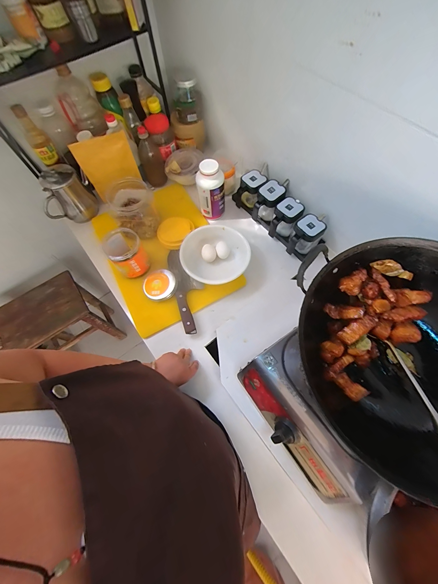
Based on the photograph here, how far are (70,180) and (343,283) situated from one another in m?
0.758

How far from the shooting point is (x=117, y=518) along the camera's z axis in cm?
18.1

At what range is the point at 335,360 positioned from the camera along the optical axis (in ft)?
1.414

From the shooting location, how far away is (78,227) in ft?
2.685

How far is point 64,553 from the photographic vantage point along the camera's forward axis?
0.494 ft

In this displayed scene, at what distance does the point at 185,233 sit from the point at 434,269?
592 millimetres

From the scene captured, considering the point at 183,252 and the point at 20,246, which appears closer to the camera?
the point at 183,252

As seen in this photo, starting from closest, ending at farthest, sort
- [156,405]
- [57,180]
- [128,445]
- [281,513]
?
[128,445], [156,405], [281,513], [57,180]

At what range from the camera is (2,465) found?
16.4cm

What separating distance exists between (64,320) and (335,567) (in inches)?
43.38

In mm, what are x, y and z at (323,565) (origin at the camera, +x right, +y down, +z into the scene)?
(214, 561, 493)

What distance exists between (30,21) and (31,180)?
14.50 inches

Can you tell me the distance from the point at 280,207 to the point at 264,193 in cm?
7.3

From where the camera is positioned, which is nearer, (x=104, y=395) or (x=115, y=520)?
(x=115, y=520)

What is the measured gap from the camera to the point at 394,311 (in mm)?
419

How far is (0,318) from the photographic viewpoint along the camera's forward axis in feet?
3.293

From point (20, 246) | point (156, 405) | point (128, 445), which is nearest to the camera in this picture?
point (128, 445)

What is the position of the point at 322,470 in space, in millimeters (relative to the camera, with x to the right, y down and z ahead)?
(191, 329, 444)

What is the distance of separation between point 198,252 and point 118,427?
20.82 inches

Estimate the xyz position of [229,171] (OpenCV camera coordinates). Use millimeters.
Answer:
(35, -384, 763)

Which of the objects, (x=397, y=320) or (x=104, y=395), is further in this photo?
(x=397, y=320)

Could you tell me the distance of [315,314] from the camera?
1.559 feet

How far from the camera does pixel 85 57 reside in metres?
0.612
